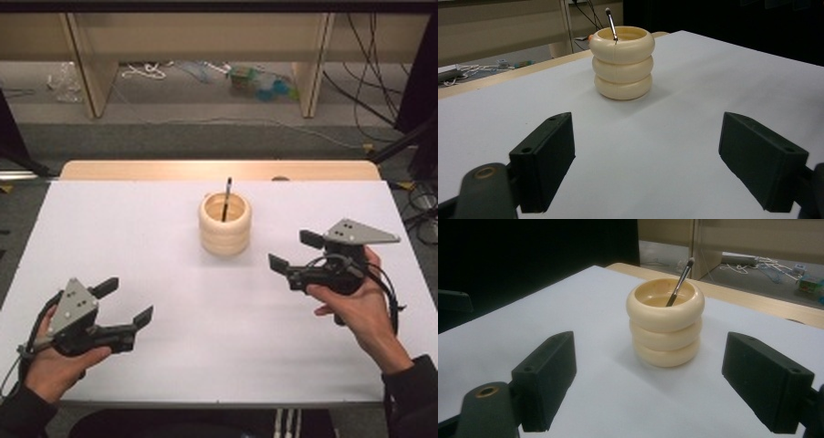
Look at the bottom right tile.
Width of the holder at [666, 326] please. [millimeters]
95 millimeters

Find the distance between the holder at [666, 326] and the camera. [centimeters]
23.1 centimeters

